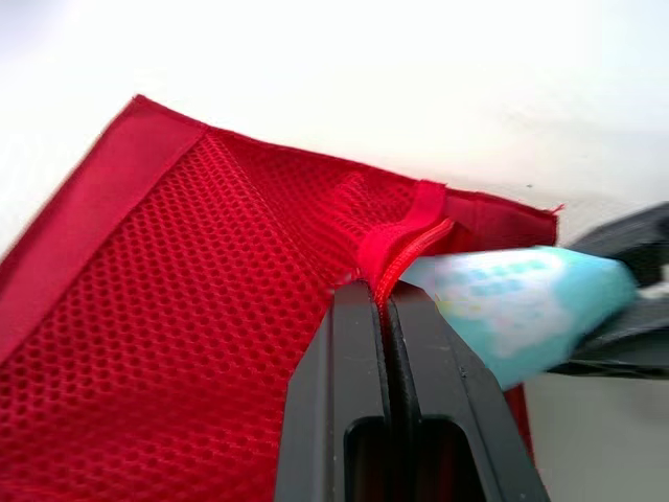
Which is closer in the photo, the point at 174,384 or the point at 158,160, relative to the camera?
the point at 174,384

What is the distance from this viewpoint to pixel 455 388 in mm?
61

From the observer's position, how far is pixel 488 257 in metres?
0.115

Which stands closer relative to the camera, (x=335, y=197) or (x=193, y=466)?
(x=193, y=466)

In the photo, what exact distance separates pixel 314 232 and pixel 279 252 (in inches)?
0.51

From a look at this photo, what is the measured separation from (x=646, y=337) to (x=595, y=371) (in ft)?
0.064

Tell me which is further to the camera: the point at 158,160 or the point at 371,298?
the point at 158,160

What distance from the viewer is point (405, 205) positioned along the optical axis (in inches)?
5.74

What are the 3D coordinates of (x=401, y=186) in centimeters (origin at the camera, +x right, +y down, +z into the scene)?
(2.5, -2.4, 15.3)

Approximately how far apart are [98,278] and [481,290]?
0.119 metres

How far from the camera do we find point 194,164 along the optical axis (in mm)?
159

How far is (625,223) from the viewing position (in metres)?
0.128

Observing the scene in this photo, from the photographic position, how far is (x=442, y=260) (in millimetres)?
115

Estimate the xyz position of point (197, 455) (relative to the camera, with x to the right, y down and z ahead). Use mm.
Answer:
(-34, 50, 101)

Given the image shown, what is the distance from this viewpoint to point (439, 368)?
0.209 ft

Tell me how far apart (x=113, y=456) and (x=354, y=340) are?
80 mm

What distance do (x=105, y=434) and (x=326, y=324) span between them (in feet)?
0.252

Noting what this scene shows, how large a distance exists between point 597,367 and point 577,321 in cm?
1.8

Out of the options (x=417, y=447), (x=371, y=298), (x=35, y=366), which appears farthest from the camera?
(x=35, y=366)

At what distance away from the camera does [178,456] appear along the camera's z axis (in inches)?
3.99

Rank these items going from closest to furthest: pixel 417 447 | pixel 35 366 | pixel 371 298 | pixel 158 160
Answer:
1. pixel 417 447
2. pixel 371 298
3. pixel 35 366
4. pixel 158 160

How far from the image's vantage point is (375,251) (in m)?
0.102

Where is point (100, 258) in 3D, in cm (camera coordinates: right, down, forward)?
(-8.1, 0.3, 14.0)
